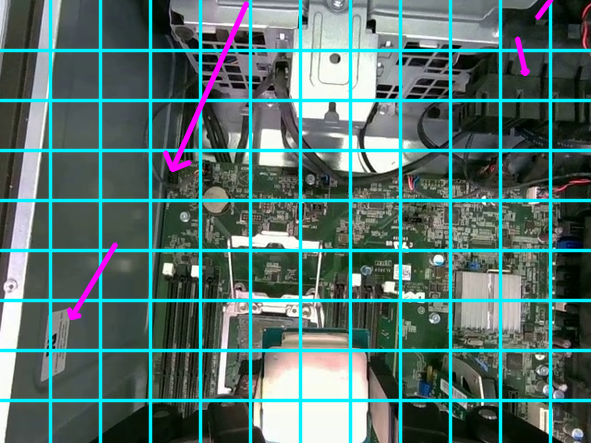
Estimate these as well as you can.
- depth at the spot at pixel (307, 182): 28.3 centimeters
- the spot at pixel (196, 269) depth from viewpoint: 26.1 centimeters
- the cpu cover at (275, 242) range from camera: 27.2 centimeters
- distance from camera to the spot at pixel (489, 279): 26.7 centimeters
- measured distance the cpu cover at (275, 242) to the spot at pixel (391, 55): 14.8 centimeters
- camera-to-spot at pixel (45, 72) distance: 13.6 centimeters
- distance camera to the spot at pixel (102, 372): 21.0 centimeters
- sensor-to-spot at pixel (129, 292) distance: 23.7 centimeters
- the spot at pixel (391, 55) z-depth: 22.9 centimeters
